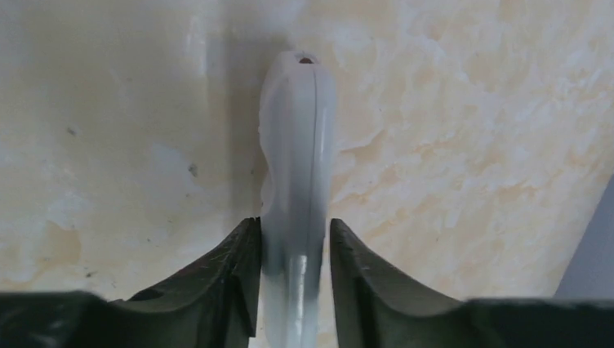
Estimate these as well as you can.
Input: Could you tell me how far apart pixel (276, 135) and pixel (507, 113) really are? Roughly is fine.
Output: Estimated: 17 centimetres.
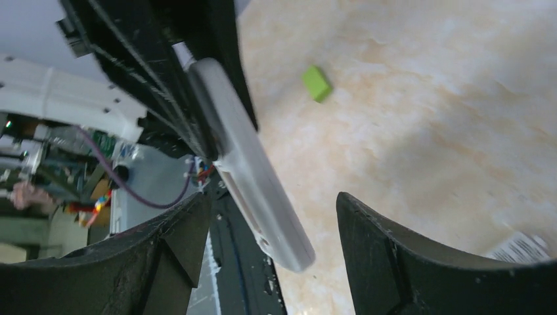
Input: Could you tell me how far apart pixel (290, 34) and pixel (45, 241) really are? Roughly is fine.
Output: Estimated: 519 centimetres.
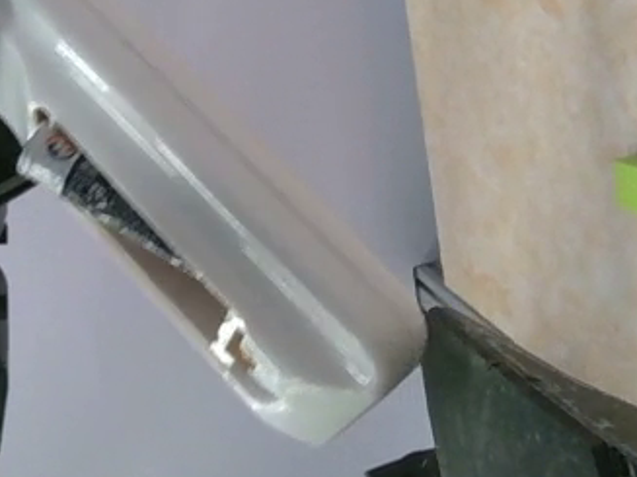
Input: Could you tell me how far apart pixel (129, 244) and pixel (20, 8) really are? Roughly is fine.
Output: Estimated: 5 centimetres.
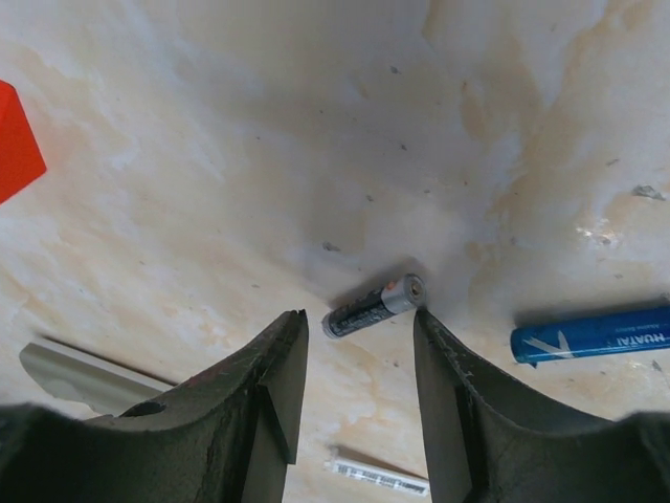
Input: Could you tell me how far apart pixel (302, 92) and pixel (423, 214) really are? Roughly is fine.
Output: Estimated: 4 centimetres.
